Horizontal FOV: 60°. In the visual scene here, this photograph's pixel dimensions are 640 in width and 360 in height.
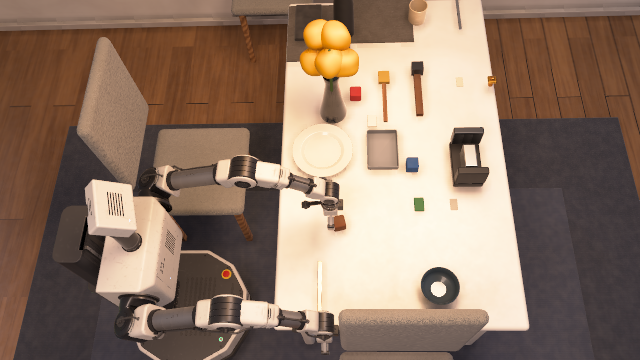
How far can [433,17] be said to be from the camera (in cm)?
269.6

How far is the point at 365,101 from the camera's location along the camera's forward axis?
2507 mm

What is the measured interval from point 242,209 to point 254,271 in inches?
19.40

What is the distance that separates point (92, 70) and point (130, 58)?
1.641 meters

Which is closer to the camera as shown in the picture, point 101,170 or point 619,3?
point 101,170

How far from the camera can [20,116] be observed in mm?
3465

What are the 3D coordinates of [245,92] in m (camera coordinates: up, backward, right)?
(0.541, -3.458, -0.461)

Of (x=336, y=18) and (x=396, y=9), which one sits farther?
(x=396, y=9)

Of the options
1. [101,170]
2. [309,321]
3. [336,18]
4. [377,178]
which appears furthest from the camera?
[101,170]

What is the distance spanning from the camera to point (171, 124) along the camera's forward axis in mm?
3361

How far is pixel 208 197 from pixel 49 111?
1.540m

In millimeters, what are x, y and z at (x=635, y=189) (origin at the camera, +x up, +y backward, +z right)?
(-51, -3029, 1708)

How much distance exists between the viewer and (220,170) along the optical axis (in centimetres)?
184.3

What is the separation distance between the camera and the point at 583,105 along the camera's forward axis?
3.297m

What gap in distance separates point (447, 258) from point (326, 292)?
488 millimetres

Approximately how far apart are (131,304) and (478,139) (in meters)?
1.456

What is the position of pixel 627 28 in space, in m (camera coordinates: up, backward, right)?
(0.954, -3.524, 1.937)

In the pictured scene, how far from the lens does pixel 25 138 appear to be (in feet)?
11.131

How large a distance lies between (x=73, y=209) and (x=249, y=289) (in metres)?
1.270

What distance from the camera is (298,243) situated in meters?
2.231

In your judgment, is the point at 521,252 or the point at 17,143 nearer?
the point at 521,252

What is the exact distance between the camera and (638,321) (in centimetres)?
272.9

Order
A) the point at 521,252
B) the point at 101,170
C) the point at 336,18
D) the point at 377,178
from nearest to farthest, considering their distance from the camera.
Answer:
the point at 377,178 → the point at 336,18 → the point at 521,252 → the point at 101,170
